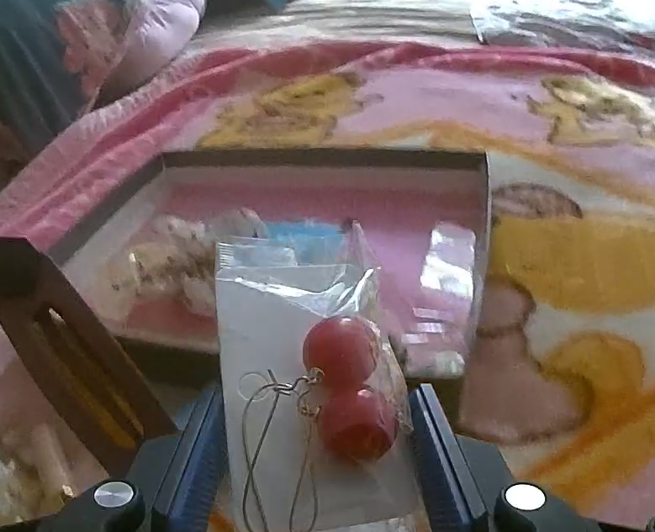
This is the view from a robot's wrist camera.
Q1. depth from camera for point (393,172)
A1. About 41.5 centimetres from the camera.

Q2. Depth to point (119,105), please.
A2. I'd estimate 66.8 centimetres.

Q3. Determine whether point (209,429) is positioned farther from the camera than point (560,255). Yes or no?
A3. no

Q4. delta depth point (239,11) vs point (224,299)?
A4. I'd say 111.4 centimetres.

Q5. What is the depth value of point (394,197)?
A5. I'd say 40.7 centimetres.

